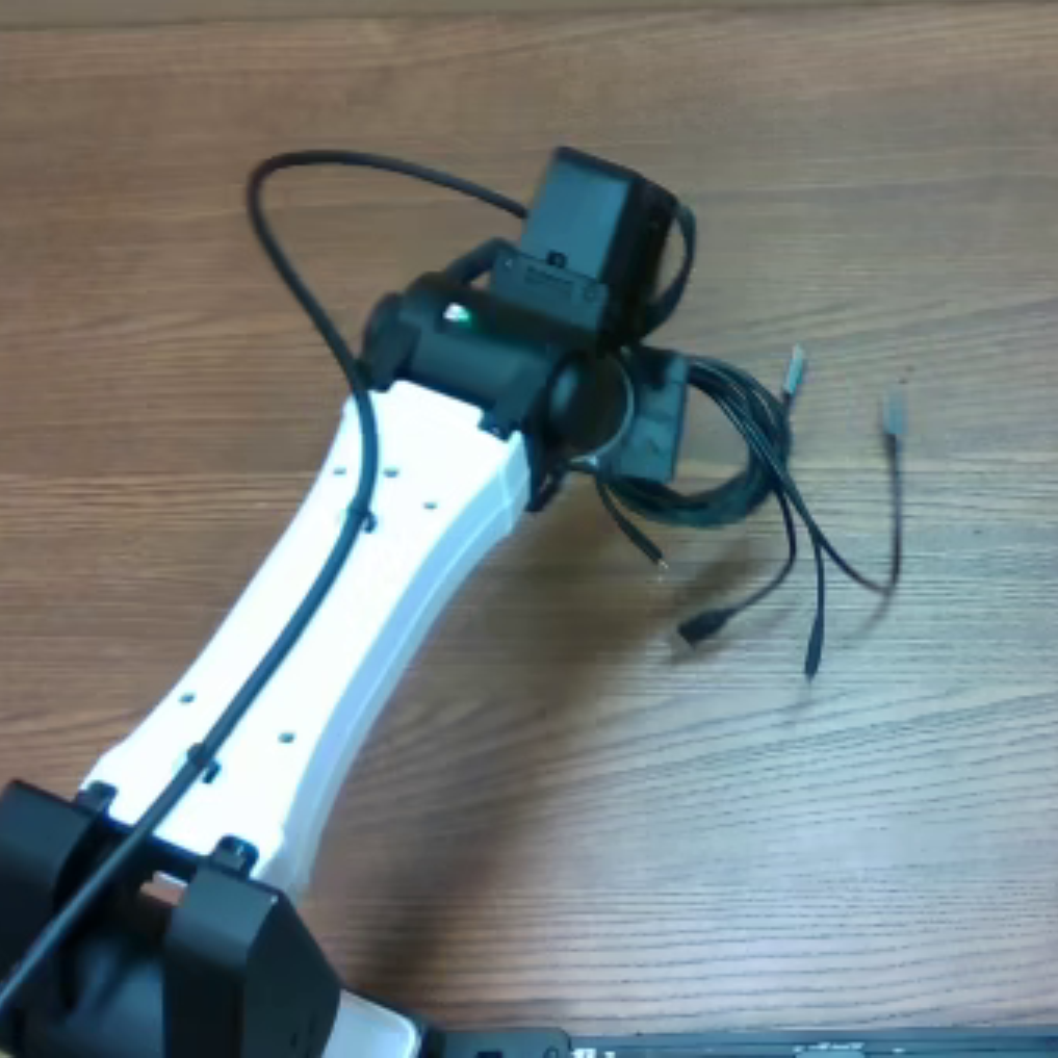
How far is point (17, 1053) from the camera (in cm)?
45.2
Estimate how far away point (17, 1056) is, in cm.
45.2
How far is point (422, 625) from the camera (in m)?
0.498
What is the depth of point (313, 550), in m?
0.468
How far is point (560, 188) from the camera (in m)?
0.580
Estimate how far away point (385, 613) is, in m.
0.464
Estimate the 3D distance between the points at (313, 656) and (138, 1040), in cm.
12.8
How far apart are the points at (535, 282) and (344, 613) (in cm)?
18.0
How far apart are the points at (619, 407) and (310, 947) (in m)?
0.286
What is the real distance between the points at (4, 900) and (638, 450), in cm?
35.9
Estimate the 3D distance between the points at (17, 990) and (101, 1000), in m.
0.024
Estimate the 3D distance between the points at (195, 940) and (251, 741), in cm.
6.0
